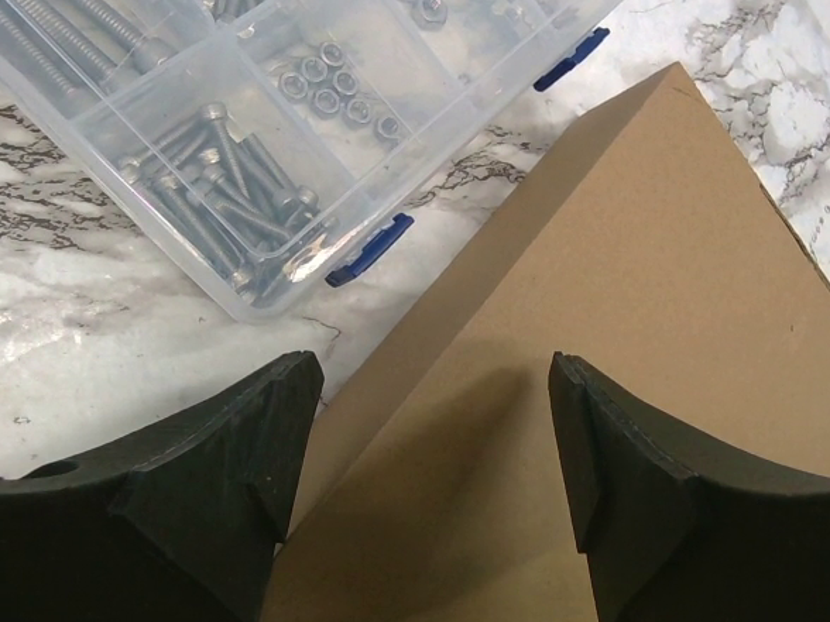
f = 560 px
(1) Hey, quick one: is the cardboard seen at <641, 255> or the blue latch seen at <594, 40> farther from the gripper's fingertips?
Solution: blue latch
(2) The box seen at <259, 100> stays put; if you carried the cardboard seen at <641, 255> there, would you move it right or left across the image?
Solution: left
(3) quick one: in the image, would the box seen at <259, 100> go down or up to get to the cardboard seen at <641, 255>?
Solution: down
